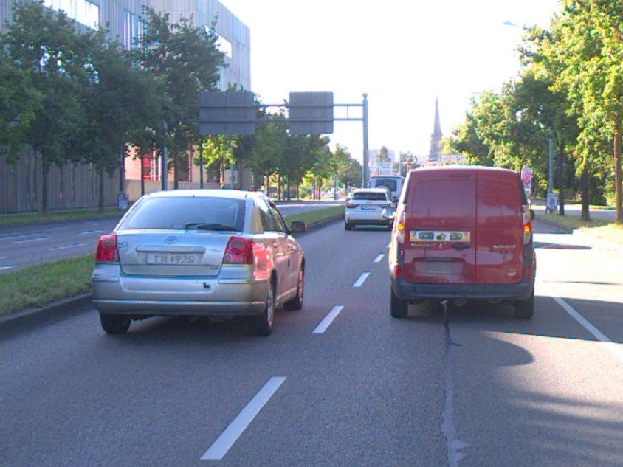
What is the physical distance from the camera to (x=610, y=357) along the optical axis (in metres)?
10.9

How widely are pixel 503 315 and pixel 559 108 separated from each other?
36631 millimetres

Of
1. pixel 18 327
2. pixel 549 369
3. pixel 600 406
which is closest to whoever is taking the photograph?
pixel 600 406

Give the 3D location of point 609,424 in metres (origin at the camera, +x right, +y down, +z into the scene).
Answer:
(1.94, 1.20, 7.67)

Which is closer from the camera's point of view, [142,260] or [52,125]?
[142,260]

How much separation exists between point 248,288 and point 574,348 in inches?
125

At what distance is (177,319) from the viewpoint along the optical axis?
11.3 m

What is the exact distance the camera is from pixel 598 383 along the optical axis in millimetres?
9371

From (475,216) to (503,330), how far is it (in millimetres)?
1261

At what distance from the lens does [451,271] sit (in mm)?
13344

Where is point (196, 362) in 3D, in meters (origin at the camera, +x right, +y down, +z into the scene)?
(-0.98, 1.07, 10.64)

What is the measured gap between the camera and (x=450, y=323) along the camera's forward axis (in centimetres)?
1365

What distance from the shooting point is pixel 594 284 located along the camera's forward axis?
1905cm

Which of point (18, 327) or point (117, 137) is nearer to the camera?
point (18, 327)

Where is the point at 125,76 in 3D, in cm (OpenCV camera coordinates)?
(-1062, -867, 7055)

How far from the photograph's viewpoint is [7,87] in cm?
5207

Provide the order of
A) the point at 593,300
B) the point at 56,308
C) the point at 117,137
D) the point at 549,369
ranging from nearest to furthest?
the point at 549,369
the point at 56,308
the point at 593,300
the point at 117,137

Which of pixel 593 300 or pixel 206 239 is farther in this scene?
pixel 593 300

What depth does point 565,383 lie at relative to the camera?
9.37 meters

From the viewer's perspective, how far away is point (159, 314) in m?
11.2

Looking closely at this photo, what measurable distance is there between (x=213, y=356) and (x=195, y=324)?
0.54 m

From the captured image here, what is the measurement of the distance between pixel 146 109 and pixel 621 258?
161 feet

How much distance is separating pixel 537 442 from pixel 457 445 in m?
0.54
